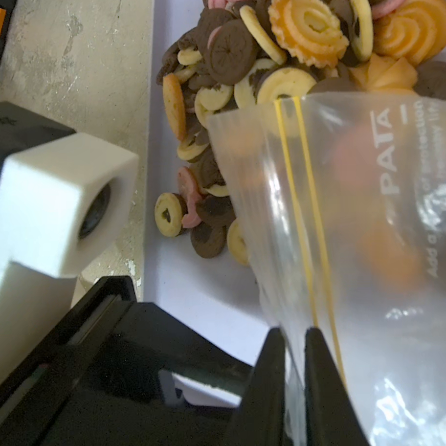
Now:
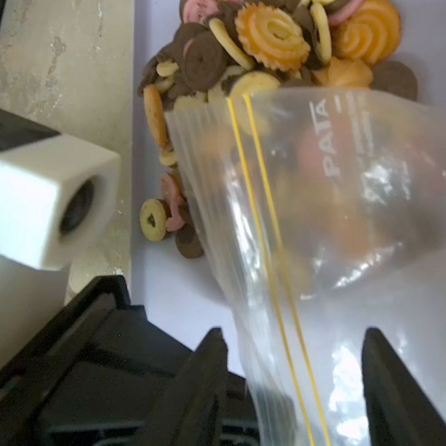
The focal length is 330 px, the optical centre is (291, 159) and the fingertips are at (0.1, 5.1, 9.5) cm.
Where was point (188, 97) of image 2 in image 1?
[212, 90]
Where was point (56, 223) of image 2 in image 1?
[76, 230]
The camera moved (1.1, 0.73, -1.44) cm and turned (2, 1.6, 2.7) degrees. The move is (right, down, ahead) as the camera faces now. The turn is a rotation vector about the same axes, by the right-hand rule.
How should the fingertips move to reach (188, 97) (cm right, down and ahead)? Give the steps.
Same point in image 1: (212, 90)
Lens distortion: small
Without the rotation = (212, 90) rotated by (-2, -1.6, -2.7) degrees = (200, 105)
Disparity in x = 200 − 188 = 12 px
Pixels from centre = 200 − 291 = -91 px
Depth = (focal length × move right − pixels from centre × move ahead) ÷ disparity = (330 × 1.1 − (-91) × (-1.44)) ÷ 12 = (363 − 131.04) ÷ 12 = 231.96 ÷ 12 = 19.3 cm
Right of the camera ≈ -6.0 cm
Down from the camera ≈ -3.4 cm
Offset = (right, down, depth) − fingertips = (-6.0, -3.4, 19.3) − (0.1, 5.1, 9.5) = (-6.1, -8.5, 9.8) cm
Between the fingers? no
